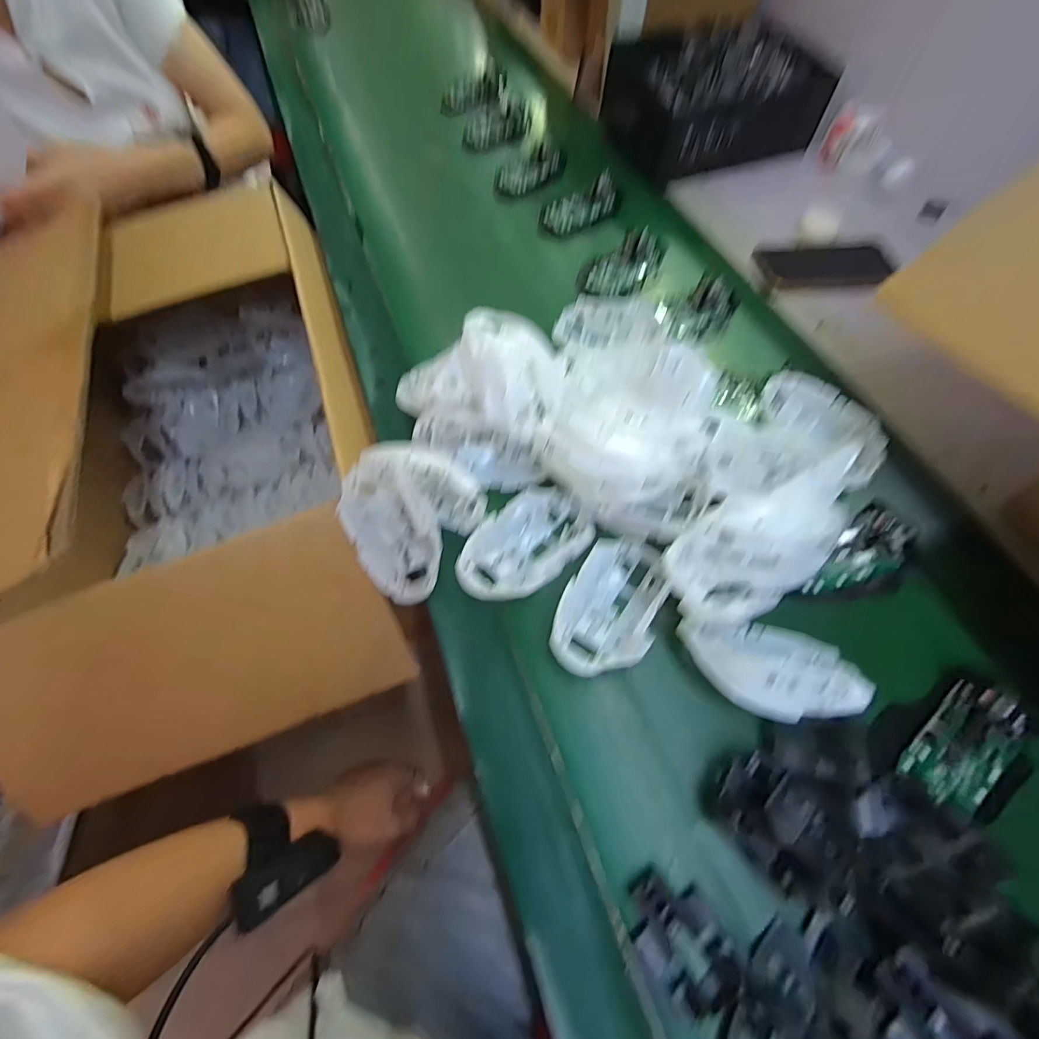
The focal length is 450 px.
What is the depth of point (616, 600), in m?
0.322
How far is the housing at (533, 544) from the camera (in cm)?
36.5
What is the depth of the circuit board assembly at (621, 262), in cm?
51.9
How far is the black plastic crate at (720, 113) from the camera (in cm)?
61.3
